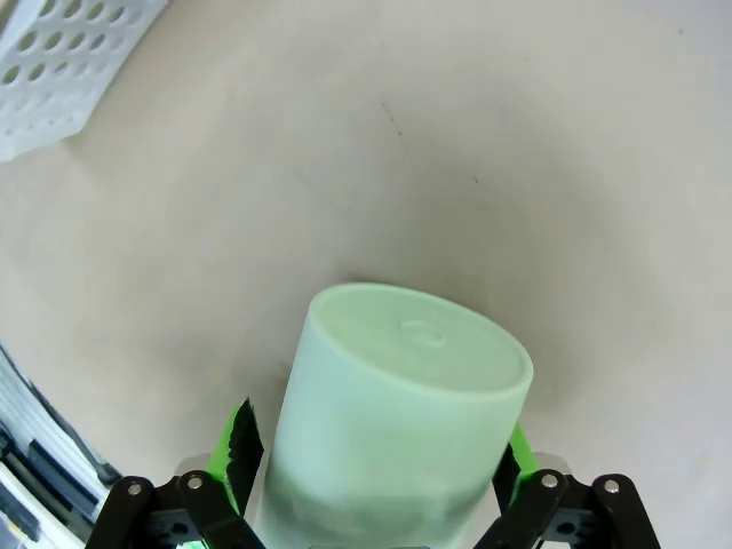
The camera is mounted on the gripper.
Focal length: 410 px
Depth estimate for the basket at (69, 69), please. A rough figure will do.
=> approximately 10 cm
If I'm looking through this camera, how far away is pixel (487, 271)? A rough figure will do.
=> approximately 14 cm
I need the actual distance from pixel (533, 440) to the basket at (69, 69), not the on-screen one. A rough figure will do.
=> approximately 23 cm
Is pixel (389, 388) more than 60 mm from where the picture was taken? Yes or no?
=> yes
